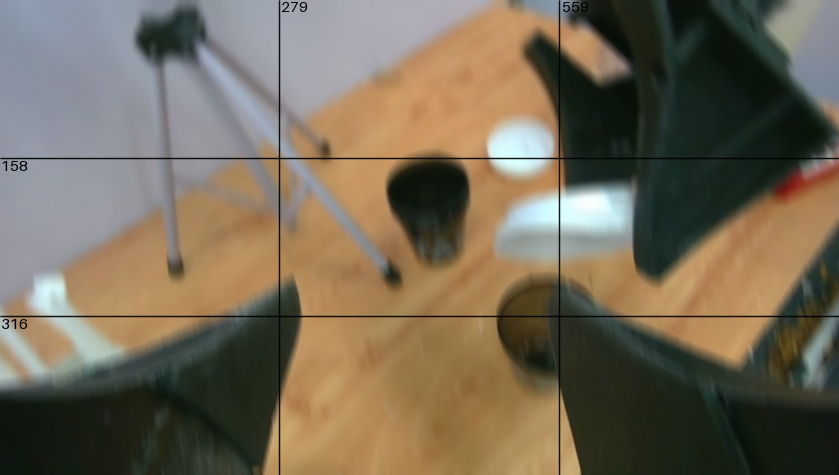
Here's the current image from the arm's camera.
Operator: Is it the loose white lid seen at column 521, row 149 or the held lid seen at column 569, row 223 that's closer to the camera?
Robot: held lid
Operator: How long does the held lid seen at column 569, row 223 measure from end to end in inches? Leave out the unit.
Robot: 2.4
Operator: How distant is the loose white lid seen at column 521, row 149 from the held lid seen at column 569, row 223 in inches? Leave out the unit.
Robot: 17.9
